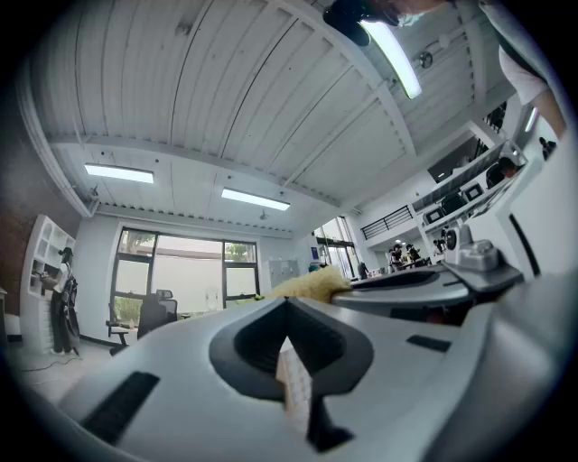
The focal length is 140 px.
distance pixel (269, 145) and pixel (189, 185)
Measure in feet. Number only. -> 5.1
which one is more distant pixel (284, 266) or pixel (189, 185) -> pixel (284, 266)
For pixel (256, 258) and pixel (219, 209), whose distance to the camera is larger? -> pixel (256, 258)
Checking: how far is pixel (269, 145) from my camera right now, in feet? Number only. -> 5.6
